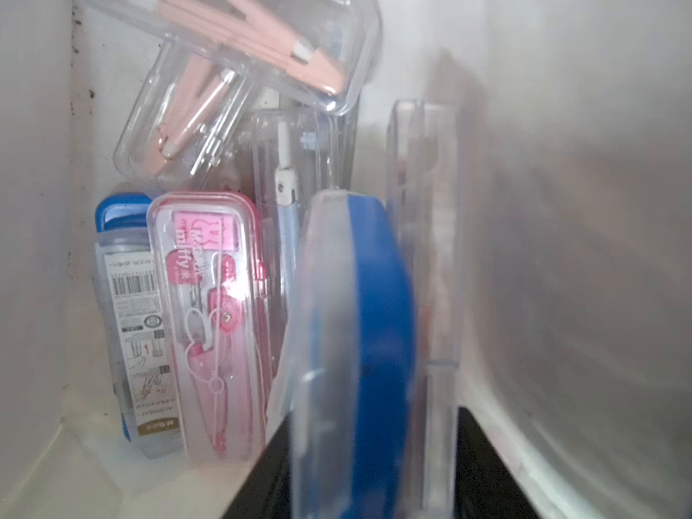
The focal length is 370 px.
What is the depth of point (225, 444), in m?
0.20
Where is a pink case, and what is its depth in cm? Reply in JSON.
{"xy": [212, 327], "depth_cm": 17.5}
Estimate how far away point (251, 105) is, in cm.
16.3
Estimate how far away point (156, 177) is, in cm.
17.6
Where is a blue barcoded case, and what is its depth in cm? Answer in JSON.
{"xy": [129, 304], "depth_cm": 18.1}
